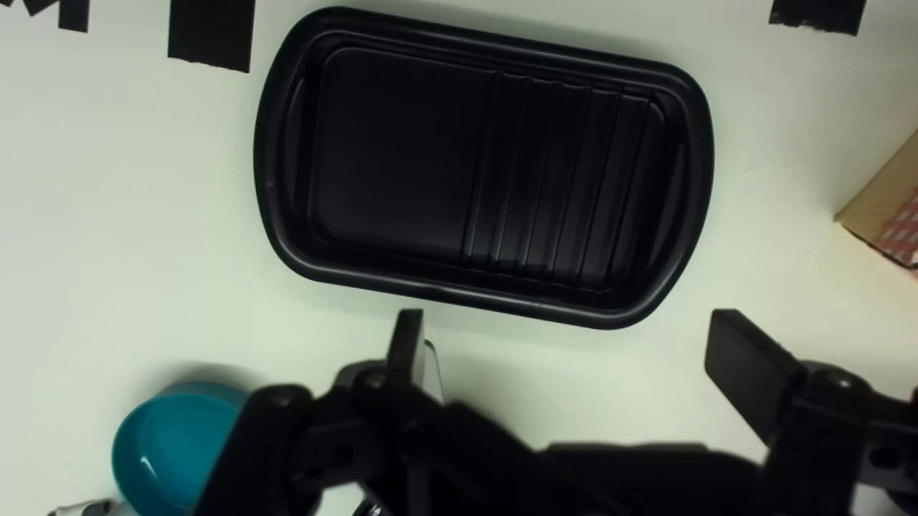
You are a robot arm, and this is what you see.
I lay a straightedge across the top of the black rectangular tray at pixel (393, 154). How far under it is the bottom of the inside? 3 centimeters
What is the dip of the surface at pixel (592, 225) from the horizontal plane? 1 degree
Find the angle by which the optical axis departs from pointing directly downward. 14 degrees
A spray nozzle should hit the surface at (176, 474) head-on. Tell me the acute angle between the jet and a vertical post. 3 degrees
